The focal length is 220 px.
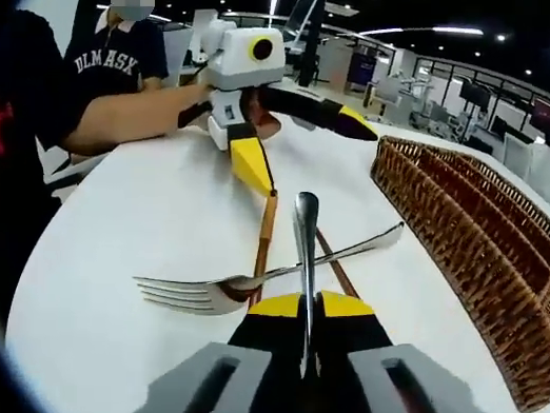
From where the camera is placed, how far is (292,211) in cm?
19.1

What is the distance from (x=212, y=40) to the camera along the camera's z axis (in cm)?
17.1

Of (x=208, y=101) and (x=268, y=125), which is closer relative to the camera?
(x=208, y=101)

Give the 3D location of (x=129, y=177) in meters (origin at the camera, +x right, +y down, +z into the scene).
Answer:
(-0.161, -0.028, 0.203)

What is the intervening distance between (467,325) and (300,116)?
251mm

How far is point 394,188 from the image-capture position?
0.693ft

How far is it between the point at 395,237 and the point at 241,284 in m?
0.135

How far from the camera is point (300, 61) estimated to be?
1.975ft

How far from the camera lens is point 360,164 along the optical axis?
0.958 ft

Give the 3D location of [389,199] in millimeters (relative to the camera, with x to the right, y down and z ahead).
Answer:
(125, -7, 221)

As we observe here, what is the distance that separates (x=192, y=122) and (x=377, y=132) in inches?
15.61

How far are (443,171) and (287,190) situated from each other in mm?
198

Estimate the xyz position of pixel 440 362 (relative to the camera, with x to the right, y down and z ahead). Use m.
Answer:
(0.095, 0.100, 0.081)

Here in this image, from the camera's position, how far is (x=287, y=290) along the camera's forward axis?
0.129 meters

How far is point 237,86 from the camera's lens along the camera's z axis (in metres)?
0.198

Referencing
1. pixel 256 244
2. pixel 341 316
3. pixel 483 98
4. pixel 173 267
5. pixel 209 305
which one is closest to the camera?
pixel 341 316

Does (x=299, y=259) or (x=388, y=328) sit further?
(x=299, y=259)

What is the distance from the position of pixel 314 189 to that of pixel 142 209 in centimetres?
16.7

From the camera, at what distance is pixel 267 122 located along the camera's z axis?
10.06 inches

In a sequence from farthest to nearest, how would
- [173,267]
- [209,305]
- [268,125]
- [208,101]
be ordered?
1. [268,125]
2. [208,101]
3. [173,267]
4. [209,305]

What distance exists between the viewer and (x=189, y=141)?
0.941 ft

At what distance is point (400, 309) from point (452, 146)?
63.9cm

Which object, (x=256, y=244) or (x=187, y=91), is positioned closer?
(x=256, y=244)
